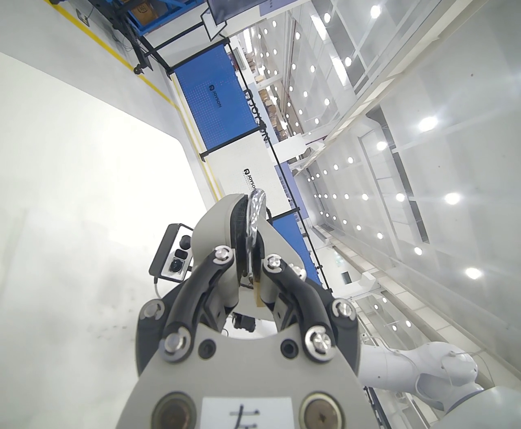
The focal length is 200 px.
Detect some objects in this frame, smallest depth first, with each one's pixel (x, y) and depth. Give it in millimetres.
1. black monitor: [221, 11], 2021 mm
2. cardboard box: [144, 12], 2112 mm
3. blue metal cart: [167, 11], 2206 mm
4. blue partition panel: [214, 94], 3210 mm
5. white partition panel: [245, 165], 3333 mm

